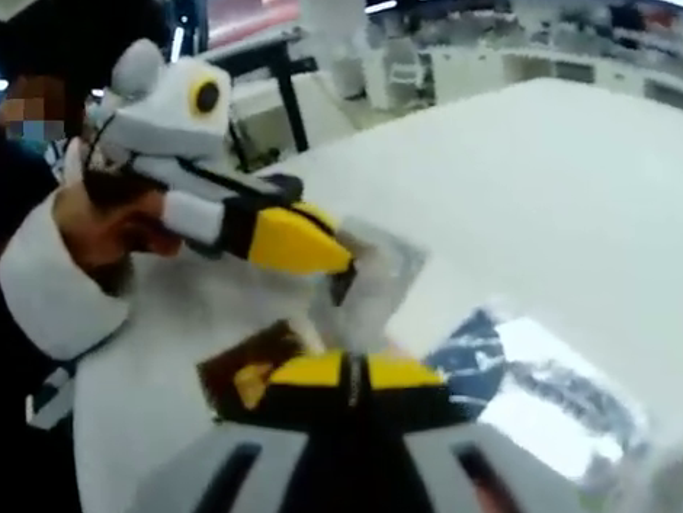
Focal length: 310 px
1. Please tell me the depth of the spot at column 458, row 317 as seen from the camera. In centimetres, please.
~15.4 cm.
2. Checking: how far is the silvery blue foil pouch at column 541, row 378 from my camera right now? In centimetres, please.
~10.9 cm.
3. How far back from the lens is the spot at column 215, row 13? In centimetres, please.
~50.0 cm.
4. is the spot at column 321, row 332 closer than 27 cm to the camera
Yes.
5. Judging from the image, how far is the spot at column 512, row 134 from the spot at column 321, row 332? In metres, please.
~0.356 m.
